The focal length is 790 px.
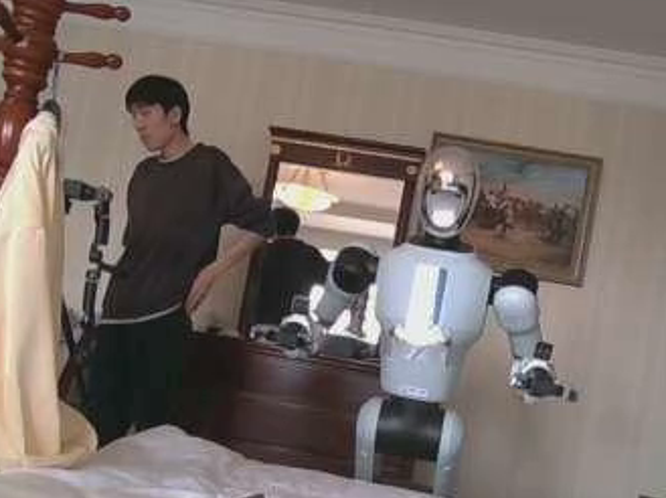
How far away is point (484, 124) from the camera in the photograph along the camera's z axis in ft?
12.523

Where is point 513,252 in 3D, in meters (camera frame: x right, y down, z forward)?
(0.851, 0.015, 3.692)

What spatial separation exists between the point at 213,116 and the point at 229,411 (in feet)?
4.964

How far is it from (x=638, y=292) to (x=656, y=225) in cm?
32.8

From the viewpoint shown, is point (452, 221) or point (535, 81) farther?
point (535, 81)

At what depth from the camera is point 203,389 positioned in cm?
333.1

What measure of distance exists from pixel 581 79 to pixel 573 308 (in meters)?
1.098

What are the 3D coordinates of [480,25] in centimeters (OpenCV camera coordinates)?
(69.8, -104.2, 377.4)

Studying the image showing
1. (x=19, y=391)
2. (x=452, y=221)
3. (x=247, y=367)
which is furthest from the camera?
(x=247, y=367)

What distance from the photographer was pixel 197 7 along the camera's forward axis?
13.539 ft

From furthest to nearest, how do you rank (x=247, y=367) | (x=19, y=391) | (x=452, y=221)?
(x=247, y=367) → (x=452, y=221) → (x=19, y=391)

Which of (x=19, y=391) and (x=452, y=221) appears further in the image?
(x=452, y=221)

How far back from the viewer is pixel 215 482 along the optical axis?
4.658 feet

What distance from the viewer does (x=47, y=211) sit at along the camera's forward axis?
131.6 centimetres

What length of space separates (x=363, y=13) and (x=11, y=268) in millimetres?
2933

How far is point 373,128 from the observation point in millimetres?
3899

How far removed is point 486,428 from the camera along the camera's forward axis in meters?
3.589

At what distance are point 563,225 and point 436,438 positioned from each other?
2.007 m

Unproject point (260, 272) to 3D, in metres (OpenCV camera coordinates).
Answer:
(-0.334, 0.116, 3.800)

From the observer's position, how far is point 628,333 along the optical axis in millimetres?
3557

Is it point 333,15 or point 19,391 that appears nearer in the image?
point 19,391

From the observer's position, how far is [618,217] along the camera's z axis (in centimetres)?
364.8

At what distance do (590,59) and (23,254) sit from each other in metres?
3.159
